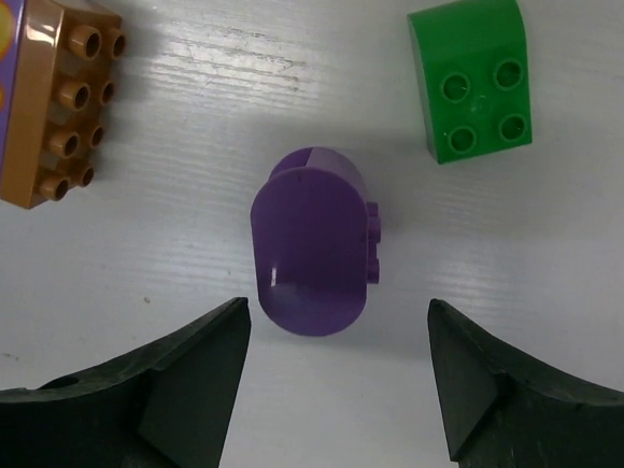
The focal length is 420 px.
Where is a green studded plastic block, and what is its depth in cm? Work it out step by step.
Location: (471, 78)
Opposite edges: (419, 87), (529, 69)
Apparent size = sqrt((529 - 419)**2 + (87 - 69)**2) = 111 px
Real size ~ 3.4 cm
Distance = focal length * real size / apparent size = 420 * 3.4 / 111 = 12.9 cm
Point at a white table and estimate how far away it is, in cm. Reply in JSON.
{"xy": [603, 270], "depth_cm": 18.1}
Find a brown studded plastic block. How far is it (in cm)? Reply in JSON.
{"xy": [54, 117], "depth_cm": 12.6}
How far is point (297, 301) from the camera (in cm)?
14.7
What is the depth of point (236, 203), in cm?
16.6
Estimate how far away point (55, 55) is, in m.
0.116
